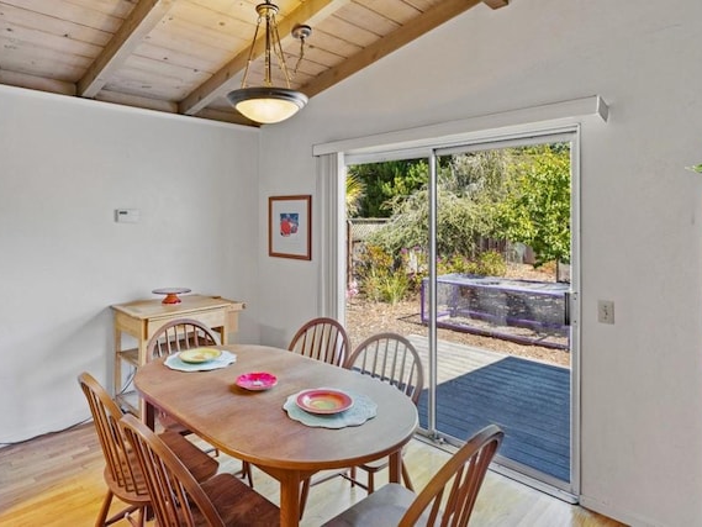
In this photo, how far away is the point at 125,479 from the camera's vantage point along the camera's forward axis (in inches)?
68.7

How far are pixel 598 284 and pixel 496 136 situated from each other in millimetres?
990

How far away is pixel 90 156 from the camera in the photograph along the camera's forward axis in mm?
3281

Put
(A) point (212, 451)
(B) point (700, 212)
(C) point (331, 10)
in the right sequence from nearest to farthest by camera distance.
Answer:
(B) point (700, 212) → (C) point (331, 10) → (A) point (212, 451)

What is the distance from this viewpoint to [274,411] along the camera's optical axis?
1783 mm

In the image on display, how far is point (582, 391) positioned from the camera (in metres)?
2.46

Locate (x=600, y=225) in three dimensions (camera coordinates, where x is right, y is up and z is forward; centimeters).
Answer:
(122, 19, 236)

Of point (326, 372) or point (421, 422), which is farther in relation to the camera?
point (421, 422)

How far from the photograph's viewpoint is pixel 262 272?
4289 millimetres

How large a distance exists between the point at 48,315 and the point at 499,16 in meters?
3.37

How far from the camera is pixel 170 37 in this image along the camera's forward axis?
2.80 metres

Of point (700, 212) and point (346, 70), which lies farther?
point (346, 70)

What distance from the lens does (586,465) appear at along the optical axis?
245 cm

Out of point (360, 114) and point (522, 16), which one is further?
point (360, 114)

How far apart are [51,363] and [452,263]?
2786 mm

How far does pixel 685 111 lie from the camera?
209 cm

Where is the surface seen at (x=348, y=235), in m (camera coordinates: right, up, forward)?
(-0.02, 0.22, 3.68)

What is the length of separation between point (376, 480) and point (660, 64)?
8.13 ft

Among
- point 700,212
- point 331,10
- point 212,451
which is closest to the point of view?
point 700,212

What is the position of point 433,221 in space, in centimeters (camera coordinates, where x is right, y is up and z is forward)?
(54, 28, 313)

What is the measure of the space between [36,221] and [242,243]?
1.59 m

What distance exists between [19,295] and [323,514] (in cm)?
237

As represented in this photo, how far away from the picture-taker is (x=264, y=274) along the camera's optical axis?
4267 millimetres
